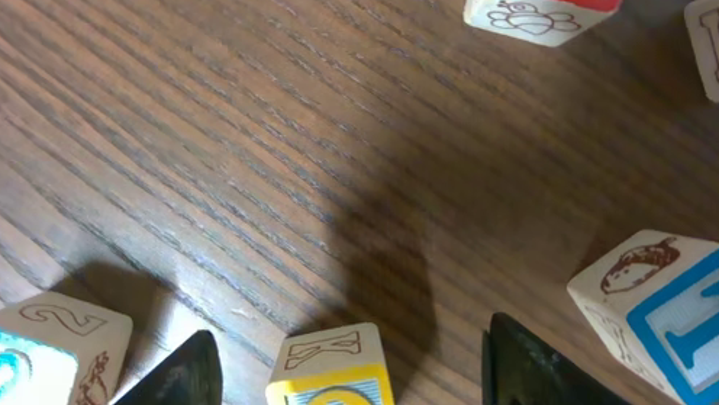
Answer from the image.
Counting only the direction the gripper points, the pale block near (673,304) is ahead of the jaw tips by 0.7 inches.
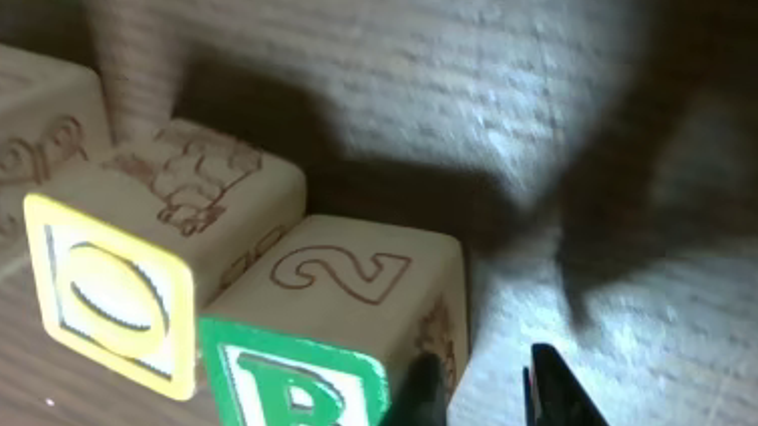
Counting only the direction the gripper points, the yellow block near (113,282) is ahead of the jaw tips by 0.3 inches.
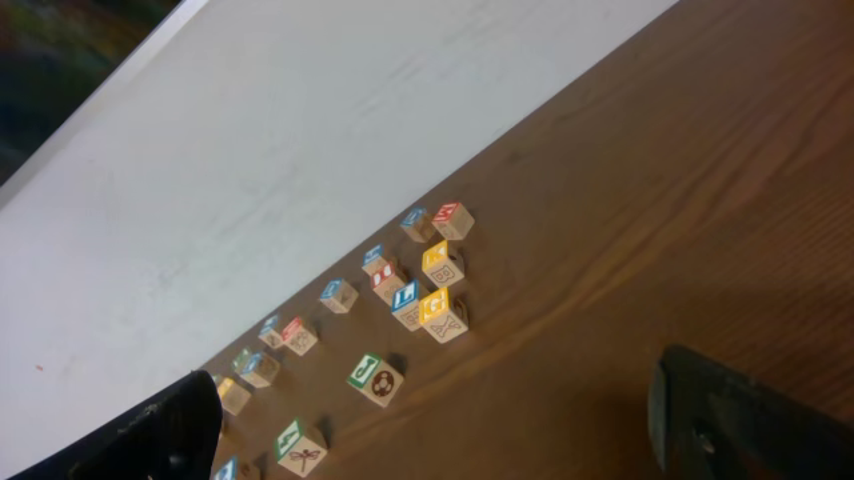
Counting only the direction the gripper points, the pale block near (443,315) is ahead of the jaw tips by 8.8 inches.
